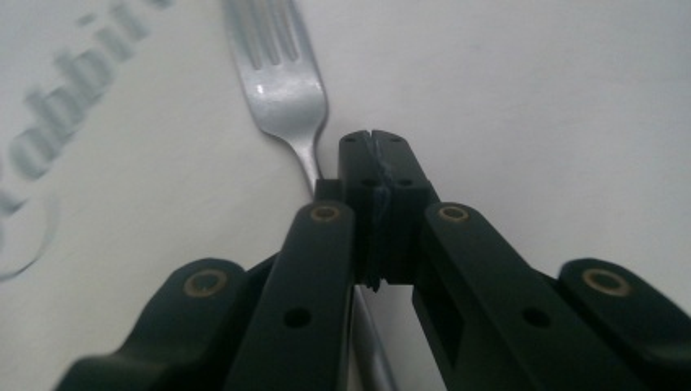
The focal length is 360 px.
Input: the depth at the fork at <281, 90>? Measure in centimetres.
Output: 10.8 centimetres.
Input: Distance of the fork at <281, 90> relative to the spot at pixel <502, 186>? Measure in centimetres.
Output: 7.8 centimetres.
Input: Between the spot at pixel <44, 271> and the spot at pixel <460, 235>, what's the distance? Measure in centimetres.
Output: 11.0 centimetres.
